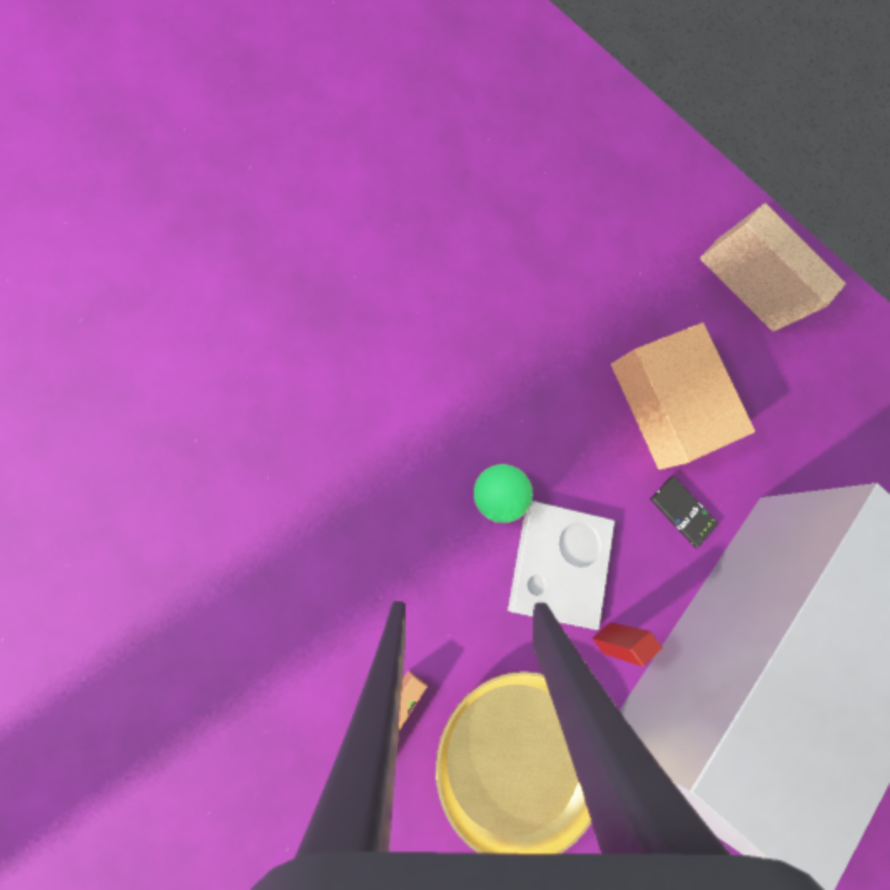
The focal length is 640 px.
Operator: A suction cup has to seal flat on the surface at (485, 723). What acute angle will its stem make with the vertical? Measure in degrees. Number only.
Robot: 0
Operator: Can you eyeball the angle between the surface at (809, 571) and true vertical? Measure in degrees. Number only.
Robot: 0
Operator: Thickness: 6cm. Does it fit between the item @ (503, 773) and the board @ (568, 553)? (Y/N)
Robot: N
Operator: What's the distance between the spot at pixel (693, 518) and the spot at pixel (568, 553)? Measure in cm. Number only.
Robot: 10
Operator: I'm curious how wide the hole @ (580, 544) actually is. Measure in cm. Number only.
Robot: 3
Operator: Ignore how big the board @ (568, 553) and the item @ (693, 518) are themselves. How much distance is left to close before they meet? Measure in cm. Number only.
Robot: 4
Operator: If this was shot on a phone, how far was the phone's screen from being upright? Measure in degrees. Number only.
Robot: 74
